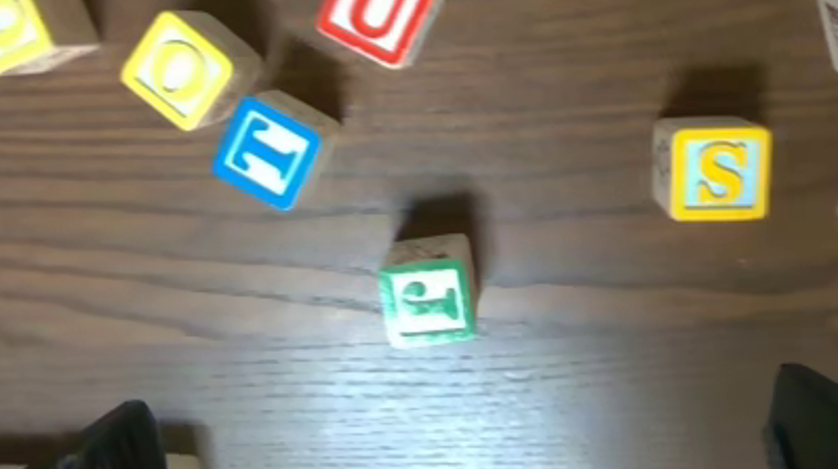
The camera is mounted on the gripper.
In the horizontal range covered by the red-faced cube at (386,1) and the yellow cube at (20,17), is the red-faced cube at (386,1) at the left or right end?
Right.

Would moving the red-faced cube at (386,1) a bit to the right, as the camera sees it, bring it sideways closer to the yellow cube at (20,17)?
No.

